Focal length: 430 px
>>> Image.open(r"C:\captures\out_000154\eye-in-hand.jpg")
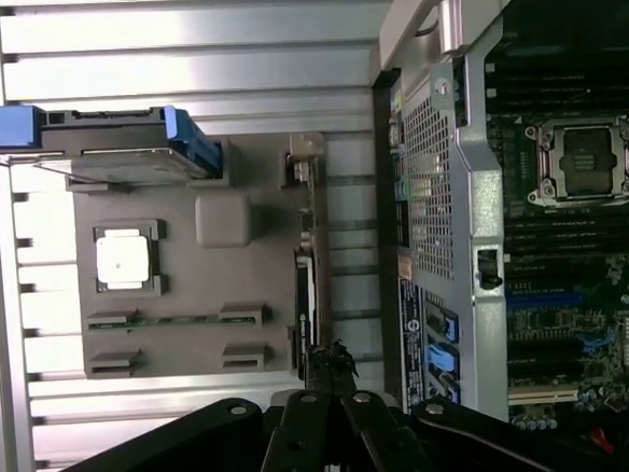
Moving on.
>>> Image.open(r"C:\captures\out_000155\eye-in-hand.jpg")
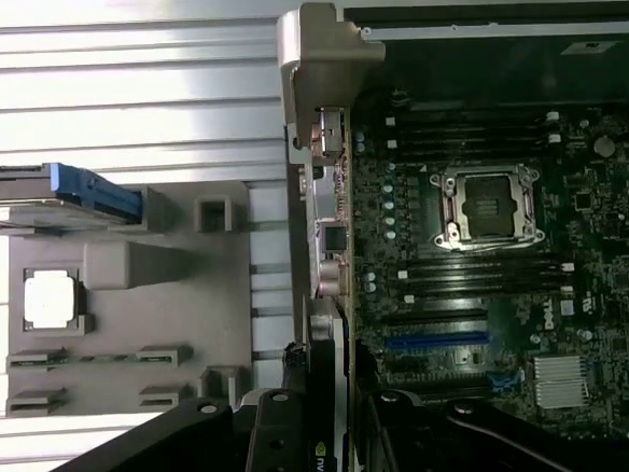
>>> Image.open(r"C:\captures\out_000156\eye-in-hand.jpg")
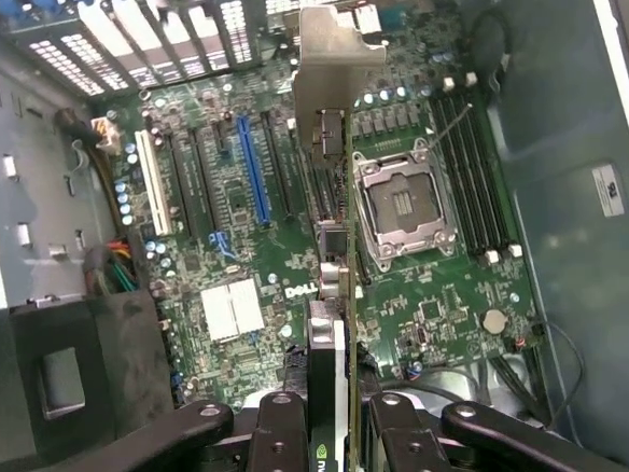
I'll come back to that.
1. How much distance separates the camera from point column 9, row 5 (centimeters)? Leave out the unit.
23.4
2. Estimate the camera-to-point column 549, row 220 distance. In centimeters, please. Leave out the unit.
31.8
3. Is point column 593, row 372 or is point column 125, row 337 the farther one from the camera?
point column 593, row 372
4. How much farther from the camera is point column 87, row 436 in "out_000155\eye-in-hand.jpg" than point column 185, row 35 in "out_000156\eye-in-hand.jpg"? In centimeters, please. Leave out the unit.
8.5
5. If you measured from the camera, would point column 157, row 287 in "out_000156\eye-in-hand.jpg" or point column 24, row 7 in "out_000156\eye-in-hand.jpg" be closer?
point column 24, row 7 in "out_000156\eye-in-hand.jpg"
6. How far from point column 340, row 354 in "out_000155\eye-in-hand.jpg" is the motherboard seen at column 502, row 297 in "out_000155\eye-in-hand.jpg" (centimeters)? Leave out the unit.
30.0
